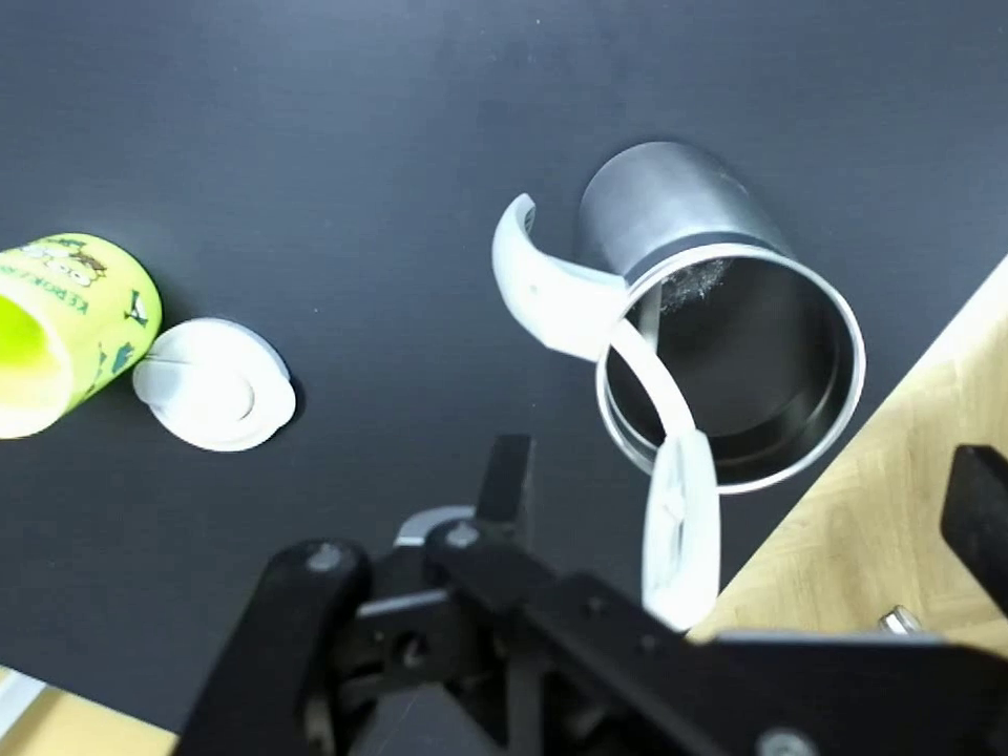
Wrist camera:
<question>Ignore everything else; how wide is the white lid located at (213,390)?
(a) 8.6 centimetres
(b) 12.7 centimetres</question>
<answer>(a)</answer>
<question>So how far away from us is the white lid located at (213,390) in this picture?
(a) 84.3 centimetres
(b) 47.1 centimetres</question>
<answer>(b)</answer>
